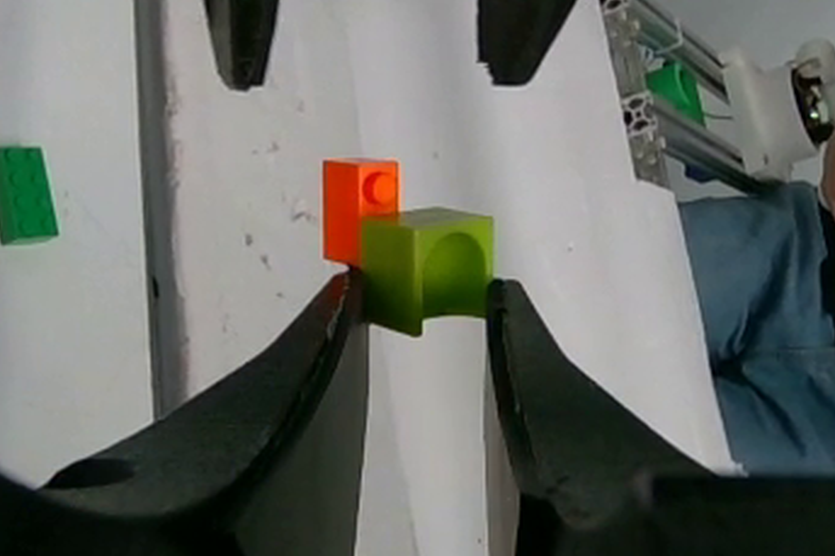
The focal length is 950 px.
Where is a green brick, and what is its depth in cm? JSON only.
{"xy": [20, 195], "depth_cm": 31.1}
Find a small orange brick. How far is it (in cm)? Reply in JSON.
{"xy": [353, 205], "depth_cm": 14.2}
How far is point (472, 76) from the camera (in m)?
0.633
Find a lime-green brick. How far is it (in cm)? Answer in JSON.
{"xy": [433, 268], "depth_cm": 13.5}
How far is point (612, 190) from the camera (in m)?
0.777
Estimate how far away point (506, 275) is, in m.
0.601
